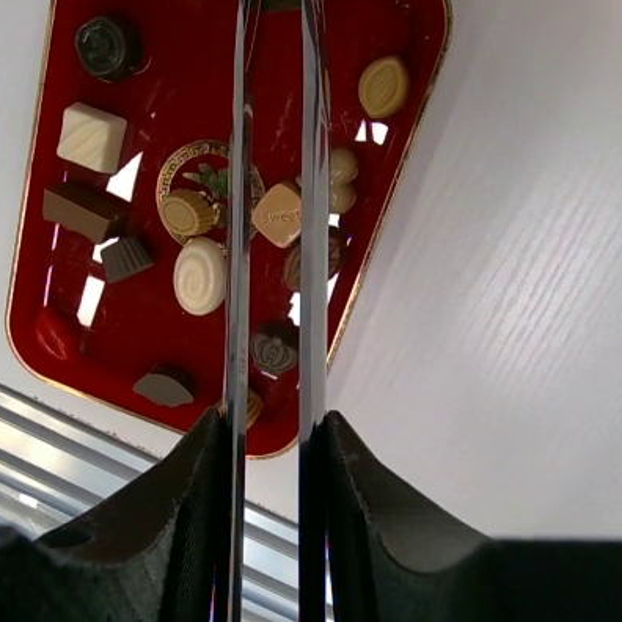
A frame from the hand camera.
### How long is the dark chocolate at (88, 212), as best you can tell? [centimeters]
3.8 cm

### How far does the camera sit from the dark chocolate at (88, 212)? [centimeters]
28.9 cm

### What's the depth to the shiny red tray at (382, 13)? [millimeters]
253 mm

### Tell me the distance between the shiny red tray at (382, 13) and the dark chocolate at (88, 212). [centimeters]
15.7 cm

